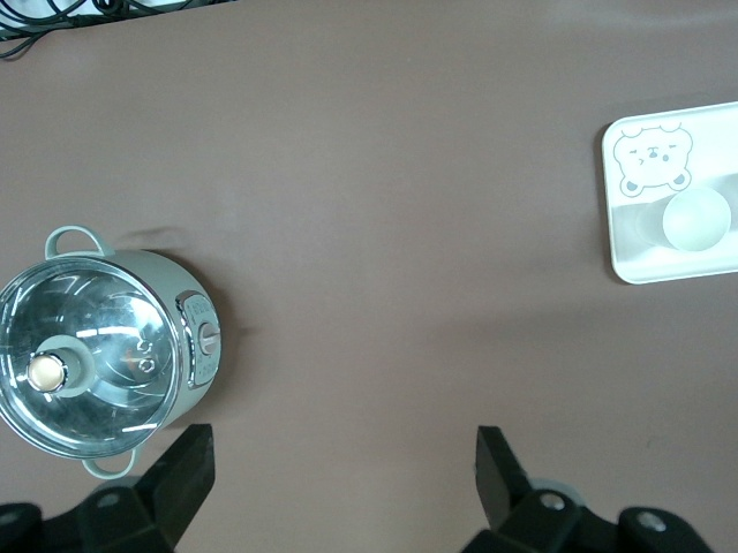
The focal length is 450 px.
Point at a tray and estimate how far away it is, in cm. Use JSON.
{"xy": [647, 258], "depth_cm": 60.2}
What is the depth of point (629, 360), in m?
0.618
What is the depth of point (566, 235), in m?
0.608
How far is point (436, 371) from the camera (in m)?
0.633
